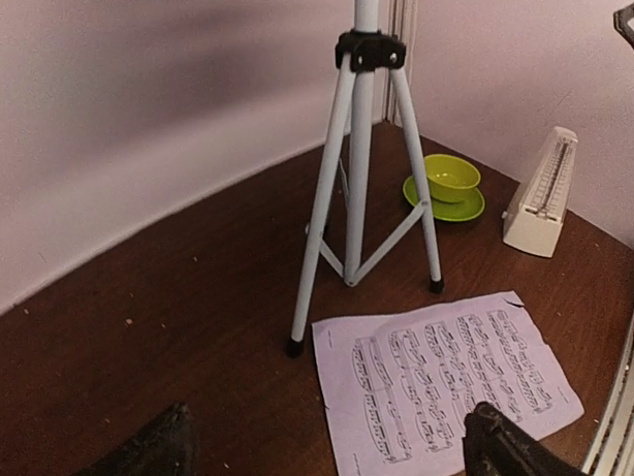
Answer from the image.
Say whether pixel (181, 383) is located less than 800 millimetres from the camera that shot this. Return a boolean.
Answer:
True
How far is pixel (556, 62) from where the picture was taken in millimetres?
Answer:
527
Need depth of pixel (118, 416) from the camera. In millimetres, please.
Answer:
316
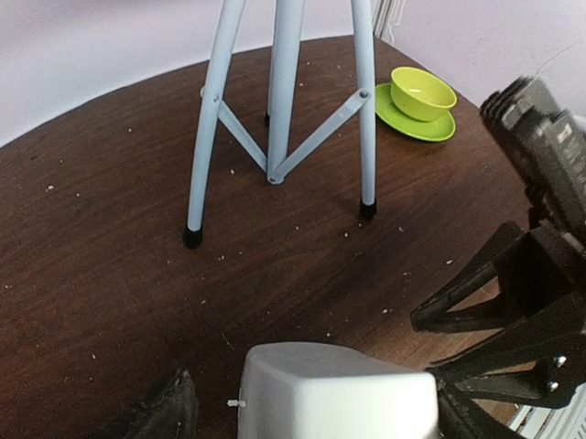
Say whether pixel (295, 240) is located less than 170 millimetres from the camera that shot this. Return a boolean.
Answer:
False
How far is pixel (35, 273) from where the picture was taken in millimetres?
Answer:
251
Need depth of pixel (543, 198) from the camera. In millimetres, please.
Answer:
90
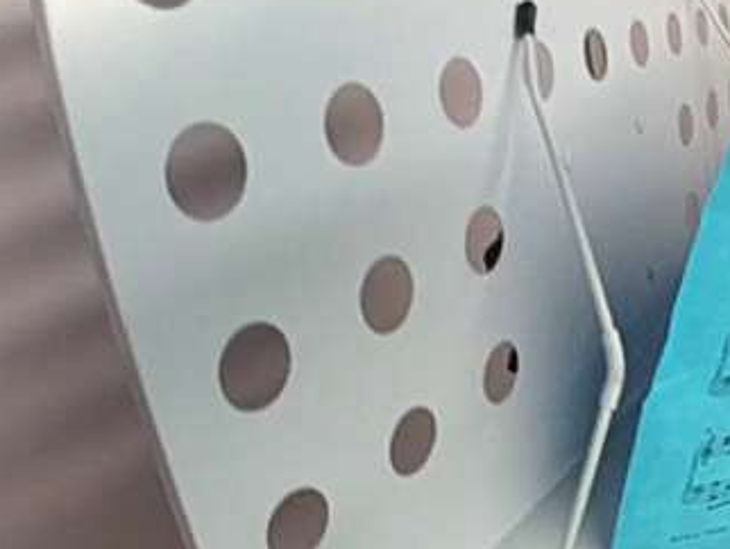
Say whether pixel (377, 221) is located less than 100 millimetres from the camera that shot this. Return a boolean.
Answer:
False
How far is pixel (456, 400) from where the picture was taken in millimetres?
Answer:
215
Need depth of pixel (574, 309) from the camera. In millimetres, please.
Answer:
260
